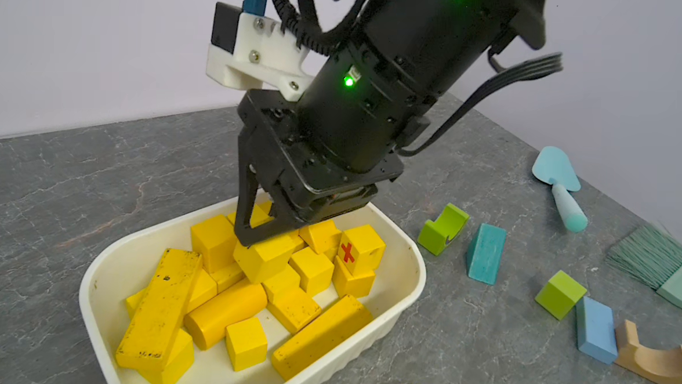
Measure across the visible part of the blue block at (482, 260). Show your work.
Actual size ~ 5.8 cm
Edges: (477, 280), (491, 226)
Size in the image = sqrt((491 - 477)**2 + (280 - 226)**2) = 56 px
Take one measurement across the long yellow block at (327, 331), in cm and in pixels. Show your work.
Actual size ~ 9.0 cm
Edges: (277, 370), (362, 305)
Size in the image = sqrt((362 - 277)**2 + (370 - 305)**2) = 107 px
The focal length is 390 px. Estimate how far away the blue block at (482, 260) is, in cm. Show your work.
Depth = focal length * actual size / size in the image = 390 * 5.8 / 56 = 40.4 cm
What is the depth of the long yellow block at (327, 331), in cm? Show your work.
Depth = focal length * actual size / size in the image = 390 * 9.0 / 107 = 32.8 cm
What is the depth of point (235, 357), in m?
0.292
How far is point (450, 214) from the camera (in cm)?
45.3
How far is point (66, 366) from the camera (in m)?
0.286
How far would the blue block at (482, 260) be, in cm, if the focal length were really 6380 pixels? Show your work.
Depth = focal length * actual size / size in the image = 6380 * 5.8 / 56 = 660.8 cm
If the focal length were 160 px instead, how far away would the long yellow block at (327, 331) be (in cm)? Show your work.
Depth = focal length * actual size / size in the image = 160 * 9.0 / 107 = 13.5 cm
